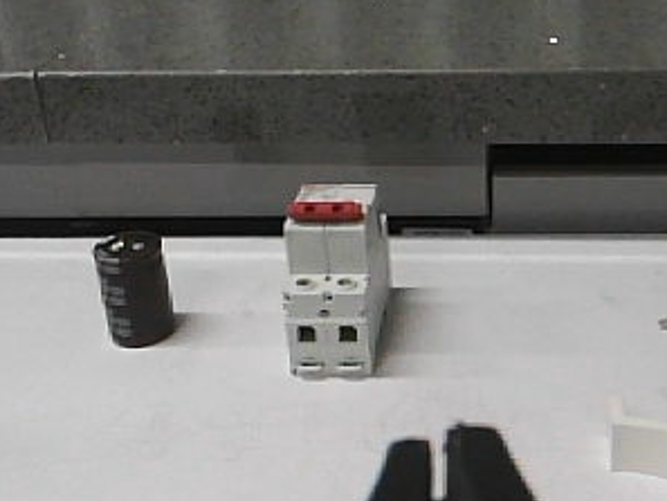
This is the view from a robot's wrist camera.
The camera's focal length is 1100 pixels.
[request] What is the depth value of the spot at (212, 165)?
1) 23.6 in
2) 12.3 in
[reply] 1
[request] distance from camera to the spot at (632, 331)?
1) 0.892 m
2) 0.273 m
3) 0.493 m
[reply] 3
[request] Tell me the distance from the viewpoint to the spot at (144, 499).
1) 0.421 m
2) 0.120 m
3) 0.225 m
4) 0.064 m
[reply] 1
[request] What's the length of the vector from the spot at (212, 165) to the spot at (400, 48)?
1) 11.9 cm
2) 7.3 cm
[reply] 1
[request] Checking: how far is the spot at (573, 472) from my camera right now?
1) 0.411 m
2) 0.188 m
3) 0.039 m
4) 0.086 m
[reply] 1
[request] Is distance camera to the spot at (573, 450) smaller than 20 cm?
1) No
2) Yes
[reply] 1
